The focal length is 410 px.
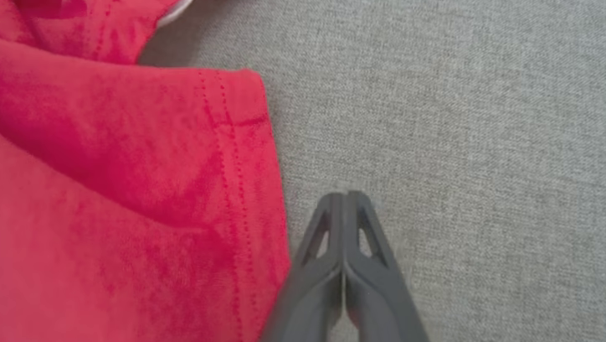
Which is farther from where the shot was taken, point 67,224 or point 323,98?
point 323,98

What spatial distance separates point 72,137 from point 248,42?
0.070 metres

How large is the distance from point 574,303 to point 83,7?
0.180m

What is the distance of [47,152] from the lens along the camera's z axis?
12.8 cm

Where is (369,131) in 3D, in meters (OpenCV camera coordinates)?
(0.024, -0.014, 0.145)

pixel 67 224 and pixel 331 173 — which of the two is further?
pixel 331 173

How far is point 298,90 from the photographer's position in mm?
154

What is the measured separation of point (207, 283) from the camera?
0.121 metres

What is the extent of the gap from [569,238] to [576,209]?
0.011 m

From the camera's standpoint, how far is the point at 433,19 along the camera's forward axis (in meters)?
0.156

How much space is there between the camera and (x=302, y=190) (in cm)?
14.2

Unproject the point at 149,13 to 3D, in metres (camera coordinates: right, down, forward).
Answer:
(-0.046, -0.047, 0.133)

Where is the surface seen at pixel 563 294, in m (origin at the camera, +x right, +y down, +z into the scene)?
(0.084, 0.040, 0.120)

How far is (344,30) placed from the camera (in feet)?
0.522

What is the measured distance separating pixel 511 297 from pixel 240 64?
0.127 m

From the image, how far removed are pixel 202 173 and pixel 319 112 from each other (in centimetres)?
4.6

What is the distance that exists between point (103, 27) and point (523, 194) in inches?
5.62

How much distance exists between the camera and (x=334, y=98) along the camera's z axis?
151 mm

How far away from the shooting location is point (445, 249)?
5.12 inches

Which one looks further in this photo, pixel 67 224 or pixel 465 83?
pixel 465 83

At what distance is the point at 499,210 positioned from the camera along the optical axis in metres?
0.131
